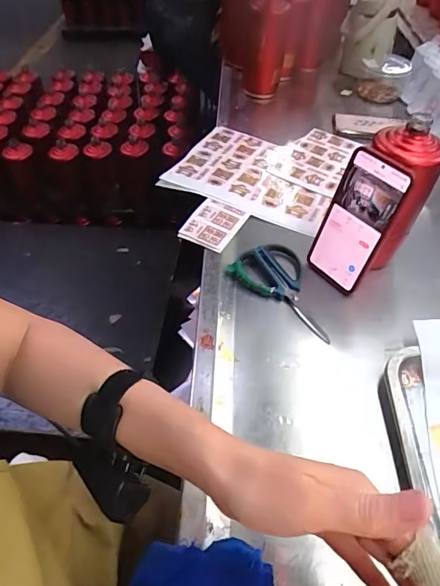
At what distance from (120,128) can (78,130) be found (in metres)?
0.122

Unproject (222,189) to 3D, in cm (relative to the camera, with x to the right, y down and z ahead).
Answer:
(0.4, -16.5, 68.2)

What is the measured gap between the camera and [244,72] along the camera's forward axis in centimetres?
98.8

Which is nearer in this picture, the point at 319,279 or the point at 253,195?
the point at 319,279

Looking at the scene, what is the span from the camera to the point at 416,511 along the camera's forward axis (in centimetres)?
20.6

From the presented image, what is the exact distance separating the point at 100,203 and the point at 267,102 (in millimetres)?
577

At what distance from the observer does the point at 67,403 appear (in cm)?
35.1

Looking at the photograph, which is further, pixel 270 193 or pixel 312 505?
pixel 270 193

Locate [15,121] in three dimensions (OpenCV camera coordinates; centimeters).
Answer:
(-63.7, -53.7, 134.0)

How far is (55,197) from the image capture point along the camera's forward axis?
127.3cm

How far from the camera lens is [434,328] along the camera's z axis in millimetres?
493

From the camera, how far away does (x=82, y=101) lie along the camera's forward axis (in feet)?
4.397

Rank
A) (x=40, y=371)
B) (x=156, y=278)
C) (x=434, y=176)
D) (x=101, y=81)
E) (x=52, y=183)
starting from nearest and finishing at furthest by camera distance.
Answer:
1. (x=40, y=371)
2. (x=434, y=176)
3. (x=156, y=278)
4. (x=52, y=183)
5. (x=101, y=81)

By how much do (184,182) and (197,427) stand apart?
0.492 m

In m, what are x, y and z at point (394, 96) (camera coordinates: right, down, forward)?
(0.389, -0.439, 0.960)

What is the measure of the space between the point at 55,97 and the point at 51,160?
1.014 ft

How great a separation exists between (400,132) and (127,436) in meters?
0.428

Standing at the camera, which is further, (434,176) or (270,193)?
(270,193)

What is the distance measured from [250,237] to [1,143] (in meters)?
0.921

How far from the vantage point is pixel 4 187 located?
1264mm

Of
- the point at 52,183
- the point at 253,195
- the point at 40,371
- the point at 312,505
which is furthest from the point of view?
the point at 52,183

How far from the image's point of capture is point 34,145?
1.219 m

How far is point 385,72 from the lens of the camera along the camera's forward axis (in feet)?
3.127
